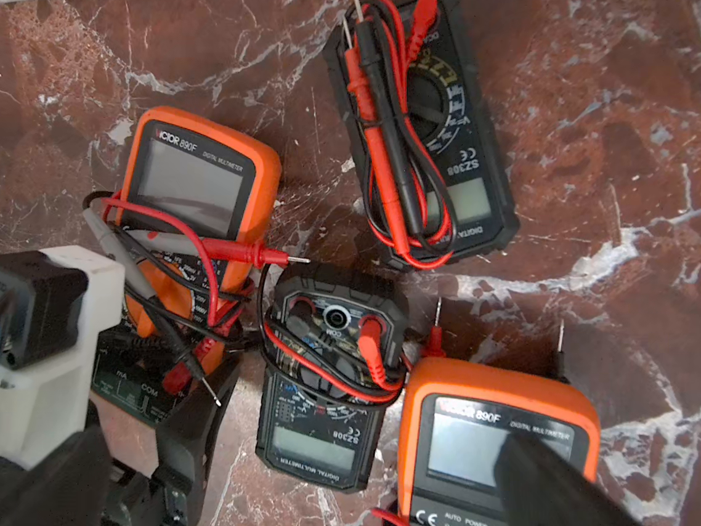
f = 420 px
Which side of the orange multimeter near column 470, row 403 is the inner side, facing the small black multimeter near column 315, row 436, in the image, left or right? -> Left.
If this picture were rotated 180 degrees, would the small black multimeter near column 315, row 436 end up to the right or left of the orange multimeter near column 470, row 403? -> Right.
